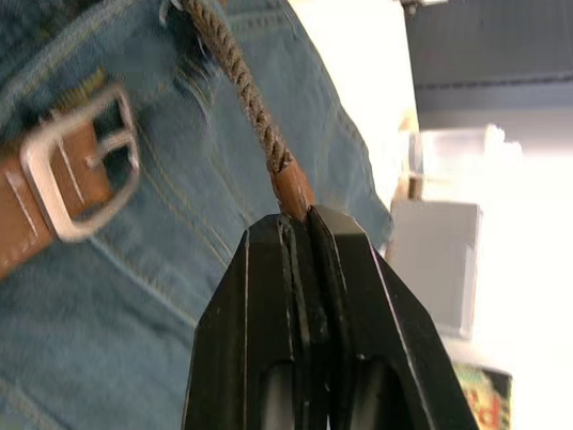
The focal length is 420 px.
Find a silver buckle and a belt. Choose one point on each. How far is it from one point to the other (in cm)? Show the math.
Silver buckle: at (37, 148), depth ≈ 10.8 cm
Belt: at (40, 190), depth ≈ 11.0 cm
Gap in the image plane ≈ 1.1 cm
Depth gap = 11.0 - 10.8 = 0.2 cm
Distance = √(gap in the image plane² + depth gap²) = √(1.1² + 0.2²) = 1.1 cm
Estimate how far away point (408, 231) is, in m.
0.592
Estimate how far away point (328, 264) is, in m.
0.069
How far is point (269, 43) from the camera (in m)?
0.285
